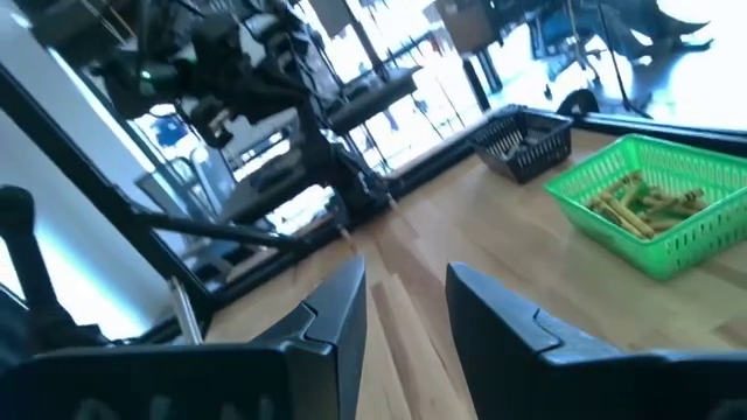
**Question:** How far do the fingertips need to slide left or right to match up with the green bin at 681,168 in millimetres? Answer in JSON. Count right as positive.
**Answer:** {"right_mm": 273}

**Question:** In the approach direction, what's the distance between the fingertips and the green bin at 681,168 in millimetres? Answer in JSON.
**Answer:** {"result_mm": 250}

